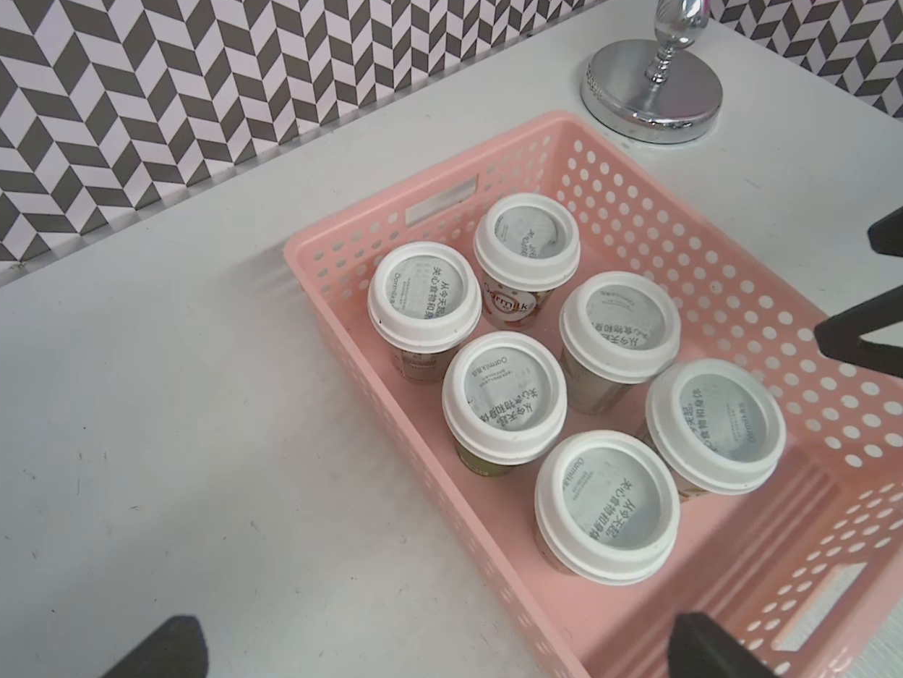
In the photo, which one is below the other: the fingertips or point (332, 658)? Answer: Point (332, 658) appears below the fingertips in the photo.
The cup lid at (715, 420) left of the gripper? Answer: No
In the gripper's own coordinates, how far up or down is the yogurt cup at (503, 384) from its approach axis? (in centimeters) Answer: Move 5.6 centimeters down.
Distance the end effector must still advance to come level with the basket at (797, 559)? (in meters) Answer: That'd be 0.146 meters.
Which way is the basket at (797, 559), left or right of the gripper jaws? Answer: Going by the photo, right.
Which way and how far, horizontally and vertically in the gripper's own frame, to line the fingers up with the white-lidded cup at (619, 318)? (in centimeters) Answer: It's 13.3 centimeters right and 3.6 centimeters down.
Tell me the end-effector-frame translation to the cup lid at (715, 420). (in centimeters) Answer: Move 17.2 centimeters right, 7.1 centimeters down and 16.8 centimeters forward.
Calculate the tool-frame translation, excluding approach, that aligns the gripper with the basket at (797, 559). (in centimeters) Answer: The sideways and vertical offset from the gripper's axis to the basket at (797, 559) is 23.3 centimeters right and 15.1 centimeters down.
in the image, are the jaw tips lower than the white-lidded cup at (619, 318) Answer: Yes.
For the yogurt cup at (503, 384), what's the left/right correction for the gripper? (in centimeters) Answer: 5.4 centimeters right or so.
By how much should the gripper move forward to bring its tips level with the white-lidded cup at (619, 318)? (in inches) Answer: 8.8 inches along the approach axis.
